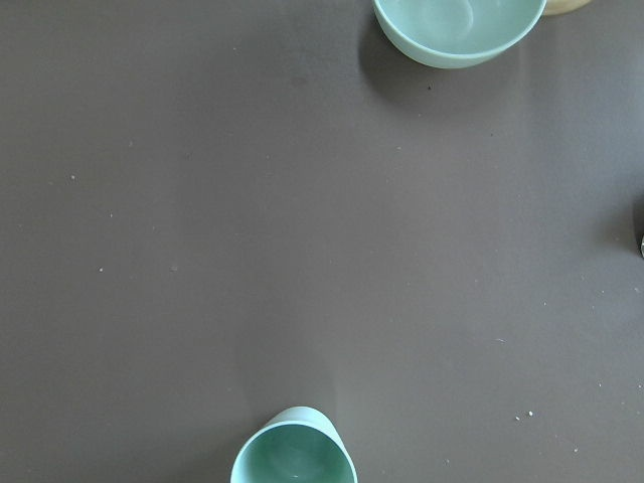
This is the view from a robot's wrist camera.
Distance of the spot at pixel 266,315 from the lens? ~0.372 m
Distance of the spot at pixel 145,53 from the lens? ~0.398 m
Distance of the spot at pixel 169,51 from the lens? ~0.398 m
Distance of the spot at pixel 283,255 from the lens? ~0.378 m
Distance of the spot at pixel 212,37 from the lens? ~0.400 m
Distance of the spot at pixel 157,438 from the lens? ~0.362 m
